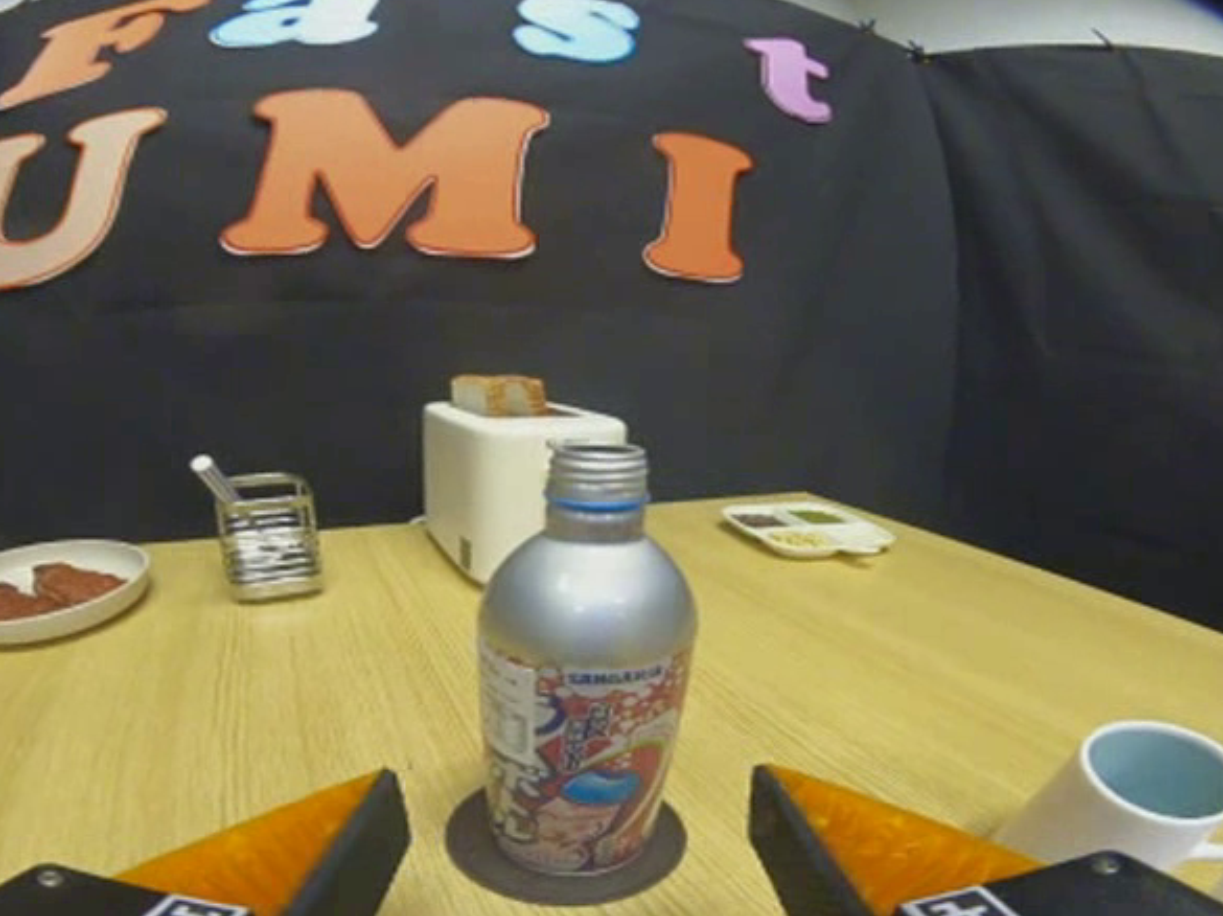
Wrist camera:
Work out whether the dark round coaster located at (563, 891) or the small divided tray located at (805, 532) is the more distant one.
The small divided tray
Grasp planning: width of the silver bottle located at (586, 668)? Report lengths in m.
0.057 metres
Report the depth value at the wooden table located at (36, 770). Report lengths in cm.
22.5 centimetres
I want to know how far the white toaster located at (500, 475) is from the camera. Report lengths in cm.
43.7 centimetres
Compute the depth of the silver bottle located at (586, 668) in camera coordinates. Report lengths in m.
0.173 metres
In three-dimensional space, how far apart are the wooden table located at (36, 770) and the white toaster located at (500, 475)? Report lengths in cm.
33.4 centimetres
